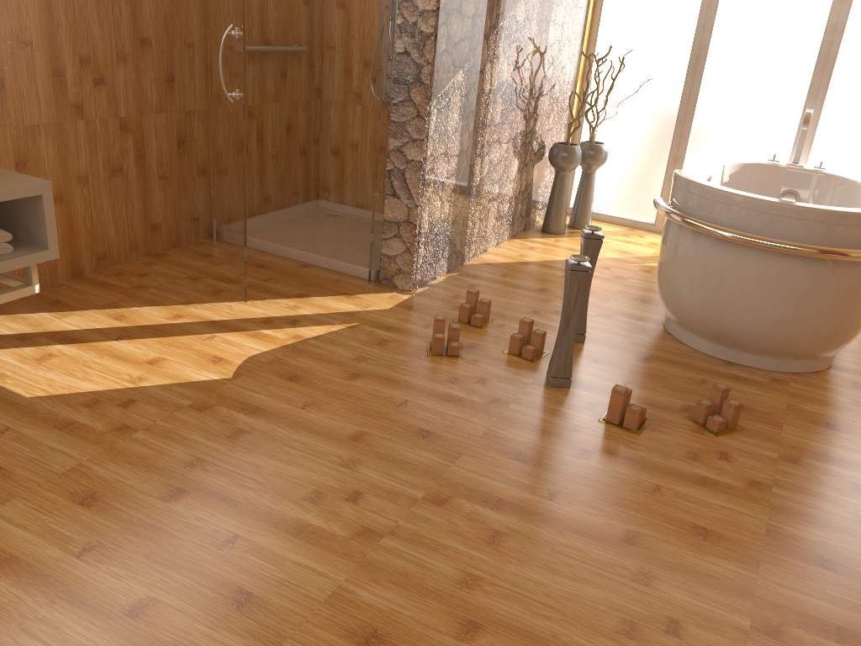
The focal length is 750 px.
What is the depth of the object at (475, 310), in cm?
316.2
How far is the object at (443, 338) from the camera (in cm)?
285.8
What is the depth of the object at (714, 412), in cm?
250.4
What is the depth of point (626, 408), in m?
2.402
